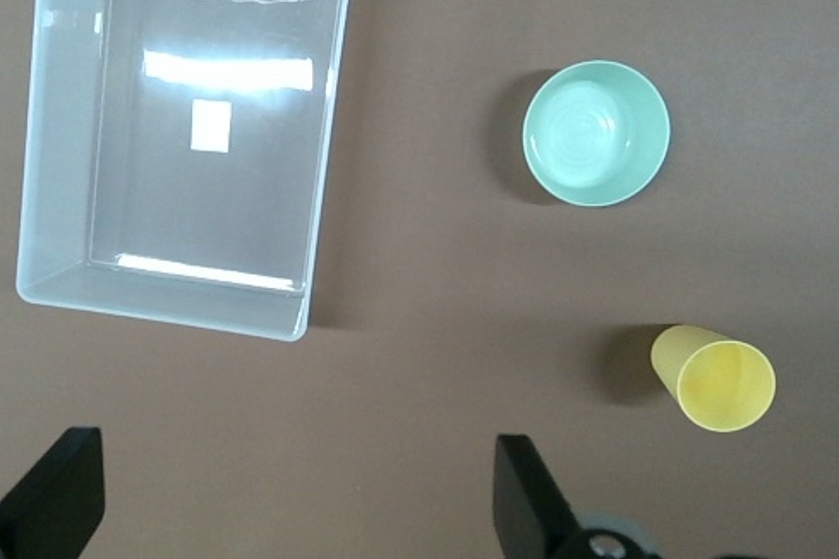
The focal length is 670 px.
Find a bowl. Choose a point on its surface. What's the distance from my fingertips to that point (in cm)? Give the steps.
Where the fingertips would meet: at (299, 471), depth ≈ 16.4 cm
Bowl: at (597, 127), depth ≈ 58.8 cm
Ahead = object depth - fingertip depth = 58.8 - 16.4 = 42.4 cm
Right of the fingertips ≈ 23.7 cm
Down from the fingertips ≈ -14.4 cm
Straight-line distance = sqrt(ahead^2 + right^2 + down^2) = sqrt(42.4^2 + 23.7^2 + (-14.4)^2) = 50.7 cm
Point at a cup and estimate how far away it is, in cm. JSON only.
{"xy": [719, 379], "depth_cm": 58.5}
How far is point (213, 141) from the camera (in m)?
0.617
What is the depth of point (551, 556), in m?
0.107
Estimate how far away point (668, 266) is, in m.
0.603
